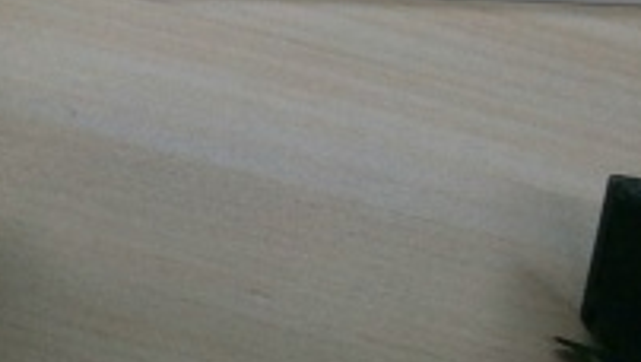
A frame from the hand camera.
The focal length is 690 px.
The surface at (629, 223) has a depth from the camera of 0.08 m.
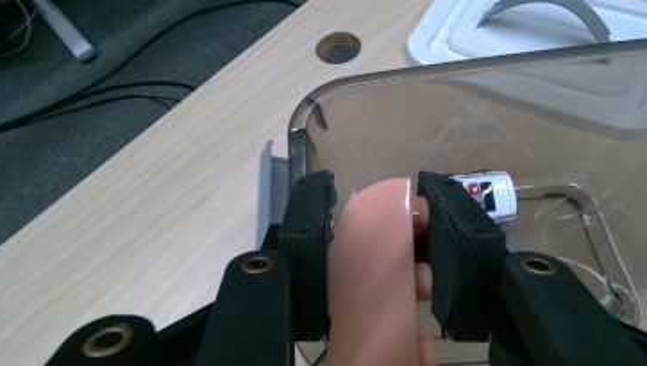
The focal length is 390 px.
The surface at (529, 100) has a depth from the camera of 0.24 m.
